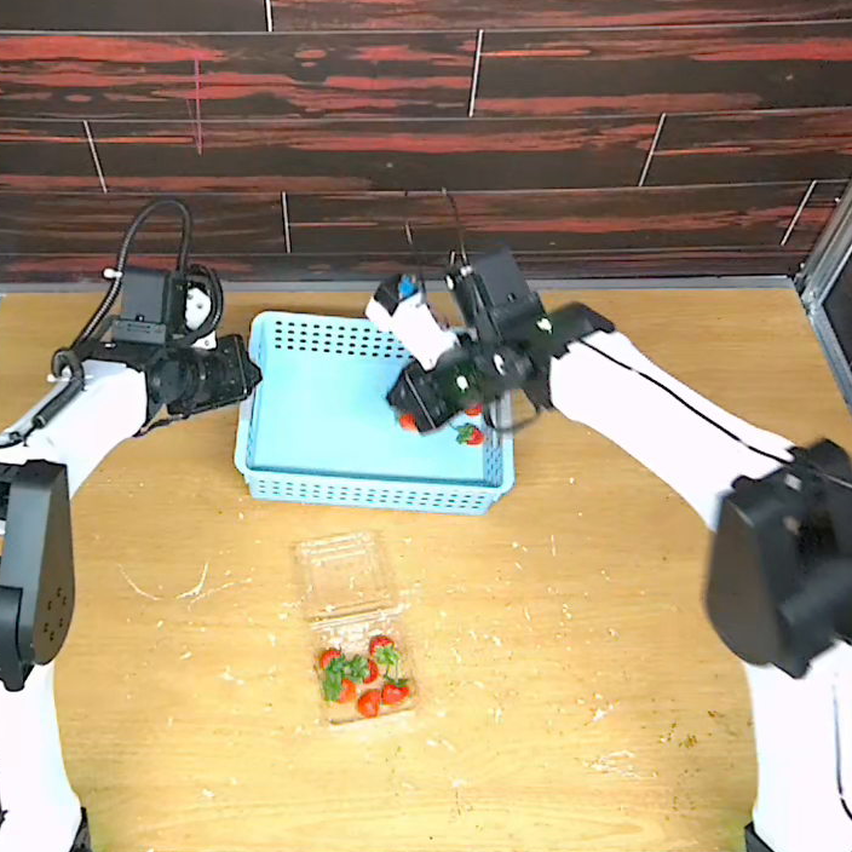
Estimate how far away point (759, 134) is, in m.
1.06
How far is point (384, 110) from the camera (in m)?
1.02
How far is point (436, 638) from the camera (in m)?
0.92
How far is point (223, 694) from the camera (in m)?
0.88
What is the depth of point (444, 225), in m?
1.17
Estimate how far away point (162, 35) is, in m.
0.96
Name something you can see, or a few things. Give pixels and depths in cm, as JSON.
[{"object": "clear plastic clamshell container", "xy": [369, 669], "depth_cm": 87.7}]
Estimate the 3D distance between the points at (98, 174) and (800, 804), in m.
0.96
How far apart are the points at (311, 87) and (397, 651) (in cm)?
61.9
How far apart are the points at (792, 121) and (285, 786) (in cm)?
92.6
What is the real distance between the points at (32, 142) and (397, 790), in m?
0.83
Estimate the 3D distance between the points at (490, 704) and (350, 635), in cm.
15.3
